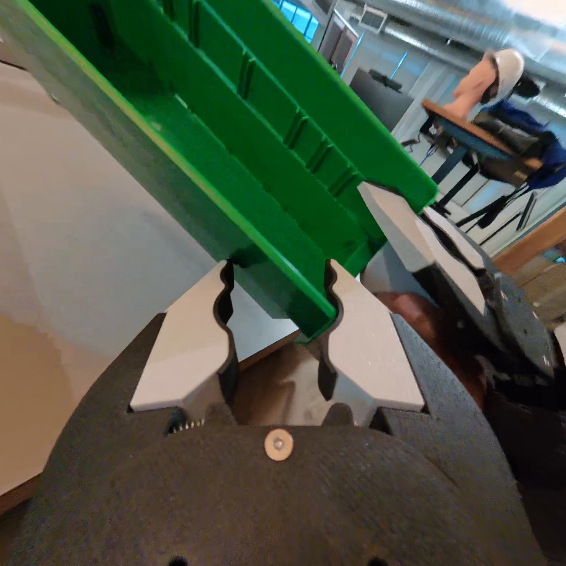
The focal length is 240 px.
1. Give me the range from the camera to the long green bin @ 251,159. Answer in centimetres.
19.3
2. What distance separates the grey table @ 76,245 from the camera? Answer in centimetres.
20.9
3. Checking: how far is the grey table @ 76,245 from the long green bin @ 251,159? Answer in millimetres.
170
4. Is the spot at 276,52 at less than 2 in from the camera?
No
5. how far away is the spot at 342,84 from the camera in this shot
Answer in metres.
0.132
